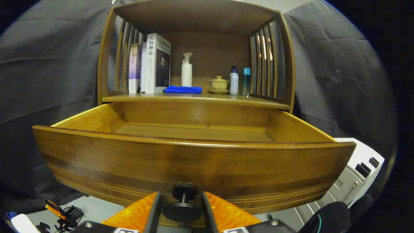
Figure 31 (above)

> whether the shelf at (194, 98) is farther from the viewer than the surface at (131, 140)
yes
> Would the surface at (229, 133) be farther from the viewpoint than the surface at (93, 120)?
yes
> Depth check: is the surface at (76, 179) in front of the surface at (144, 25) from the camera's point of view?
yes
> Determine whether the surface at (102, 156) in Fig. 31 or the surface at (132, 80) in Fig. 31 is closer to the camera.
surface at (102, 156) in Fig. 31
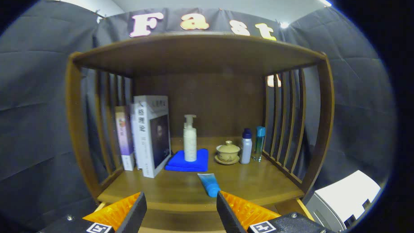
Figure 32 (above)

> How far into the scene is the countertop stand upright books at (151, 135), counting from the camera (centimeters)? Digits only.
38
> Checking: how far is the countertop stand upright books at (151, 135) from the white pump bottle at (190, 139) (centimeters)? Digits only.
14
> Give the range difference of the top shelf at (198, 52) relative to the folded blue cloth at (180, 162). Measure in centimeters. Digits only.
-15
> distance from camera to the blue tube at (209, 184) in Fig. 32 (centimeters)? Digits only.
33
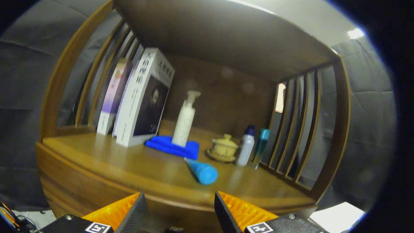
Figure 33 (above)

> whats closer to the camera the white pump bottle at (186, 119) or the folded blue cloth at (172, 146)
folded blue cloth
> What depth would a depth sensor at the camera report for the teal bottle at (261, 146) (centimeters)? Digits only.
44
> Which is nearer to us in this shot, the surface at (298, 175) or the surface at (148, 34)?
surface at (298, 175)
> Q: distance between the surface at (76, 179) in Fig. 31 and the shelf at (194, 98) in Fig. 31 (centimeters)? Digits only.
33
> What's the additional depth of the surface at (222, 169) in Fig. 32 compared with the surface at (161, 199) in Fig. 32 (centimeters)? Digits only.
17
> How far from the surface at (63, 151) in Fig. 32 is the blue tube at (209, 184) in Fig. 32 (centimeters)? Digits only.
84
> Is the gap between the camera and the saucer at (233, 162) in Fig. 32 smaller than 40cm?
no
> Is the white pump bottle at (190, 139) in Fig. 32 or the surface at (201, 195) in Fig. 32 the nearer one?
surface at (201, 195) in Fig. 32
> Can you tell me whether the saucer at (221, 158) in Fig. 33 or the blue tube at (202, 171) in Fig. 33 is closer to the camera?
blue tube
